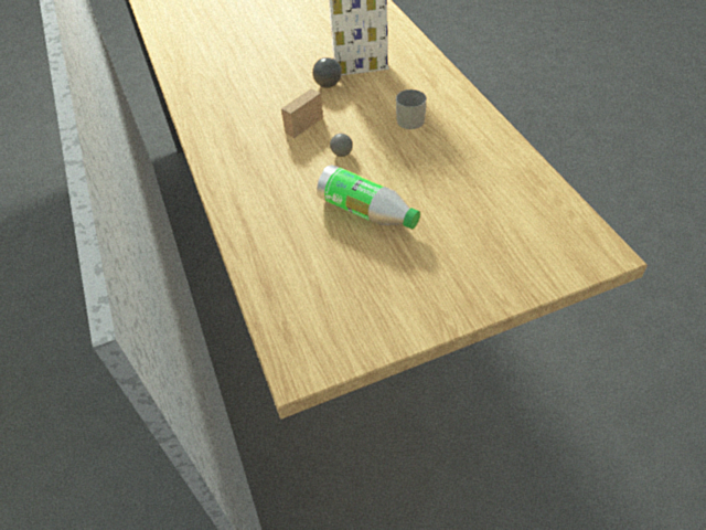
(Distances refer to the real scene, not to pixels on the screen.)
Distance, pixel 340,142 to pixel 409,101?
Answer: Roughly 17 centimetres
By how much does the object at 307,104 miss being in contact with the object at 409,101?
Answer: Roughly 13 centimetres
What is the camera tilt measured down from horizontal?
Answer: Roughly 50 deg
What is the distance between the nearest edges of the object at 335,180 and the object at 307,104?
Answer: Roughly 15 centimetres
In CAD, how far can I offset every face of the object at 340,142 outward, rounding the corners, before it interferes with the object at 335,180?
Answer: Roughly 6 centimetres
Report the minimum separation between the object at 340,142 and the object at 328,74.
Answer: Roughly 16 centimetres
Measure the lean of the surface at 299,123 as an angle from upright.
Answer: Roughly 0 deg
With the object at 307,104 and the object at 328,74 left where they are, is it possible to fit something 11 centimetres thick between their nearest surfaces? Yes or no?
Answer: No
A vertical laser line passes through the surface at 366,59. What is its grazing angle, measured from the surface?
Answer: Roughly 0 deg
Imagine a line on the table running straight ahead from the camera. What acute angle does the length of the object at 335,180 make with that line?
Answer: Roughly 52 deg
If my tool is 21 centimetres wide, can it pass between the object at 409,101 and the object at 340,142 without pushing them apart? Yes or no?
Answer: No
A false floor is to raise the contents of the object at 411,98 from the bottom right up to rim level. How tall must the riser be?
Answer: Roughly 4 centimetres
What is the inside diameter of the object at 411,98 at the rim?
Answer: Roughly 5 centimetres
